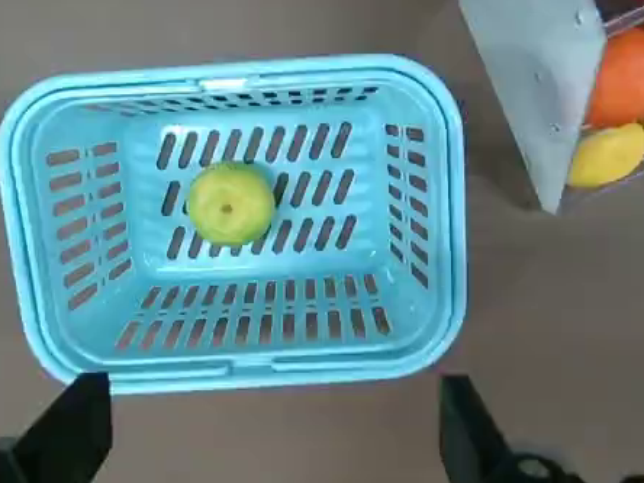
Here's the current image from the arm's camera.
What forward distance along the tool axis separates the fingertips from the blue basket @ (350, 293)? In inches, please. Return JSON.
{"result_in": 14.3}
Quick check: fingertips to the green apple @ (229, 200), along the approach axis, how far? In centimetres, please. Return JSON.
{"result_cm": 35.2}
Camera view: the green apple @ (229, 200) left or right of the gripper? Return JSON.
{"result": "left"}
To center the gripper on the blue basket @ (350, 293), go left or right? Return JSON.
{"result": "right"}
